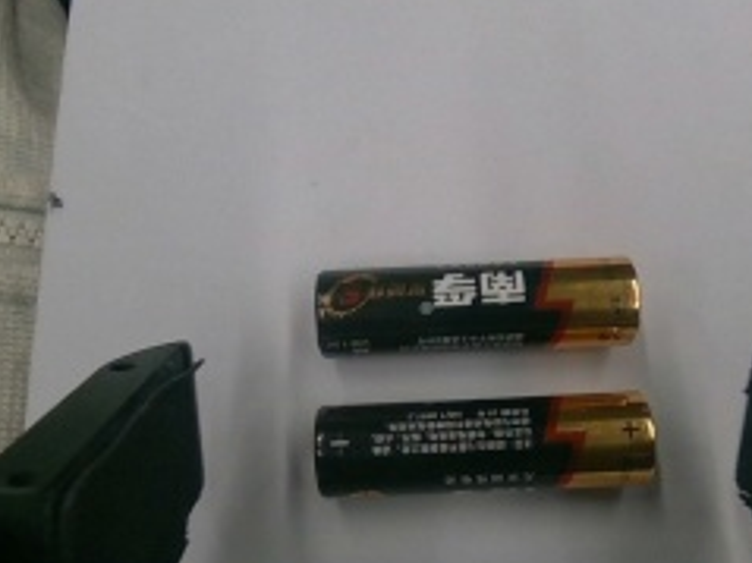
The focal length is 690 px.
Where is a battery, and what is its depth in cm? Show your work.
Pixel: (533, 441)
Edges: (315, 454), (651, 437)
Size in the image = √((651 − 315)² + (454 − 437)²) = 336 px
True size ≈ 4.8 cm
Depth = focal length × true size ÷ size in the image = 690 × 4.8 ÷ 336 = 9.9 cm
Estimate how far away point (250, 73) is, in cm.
13.0
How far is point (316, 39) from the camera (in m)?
0.13
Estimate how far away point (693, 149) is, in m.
0.12
